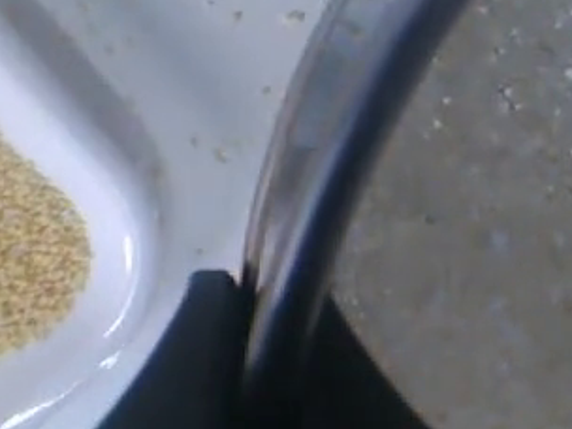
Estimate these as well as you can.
What's nearer the camera in this picture, pixel (27, 115) or pixel (177, 382)? Tell me briefly.
Answer:
Out of pixel (27, 115) and pixel (177, 382), closest to the camera is pixel (177, 382).
How far does the camera sit from pixel (567, 196)? (in cm) Tell me briefly.
Answer:
Seen from the camera, pixel (567, 196) lies at a depth of 13.5cm.
distance pixel (125, 339) and pixel (177, 382)
(in cm) Tell me briefly.
Answer:
From pixel (125, 339) to pixel (177, 382) it is 10.9cm.
Depth to pixel (76, 32), please. (in cm) Tell me briefly.
Answer:
From where the picture was taken, pixel (76, 32) is about 17.3cm away.
Give me the range from the camera to pixel (115, 155). (in cm) Tell me briefly.
Answer:
Along the camera's viewing axis, pixel (115, 155) is 17.7cm out.
Using depth, how far is pixel (76, 32) from pixel (27, 115)? (in cm) Tell me briefly.
Answer:
distance from pixel (76, 32) to pixel (27, 115) is roughly 1.8cm
What's the camera depth reading for pixel (125, 339)? (in cm) Tell me briefly.
Answer:
The distance between the lens and pixel (125, 339) is 19.6cm.
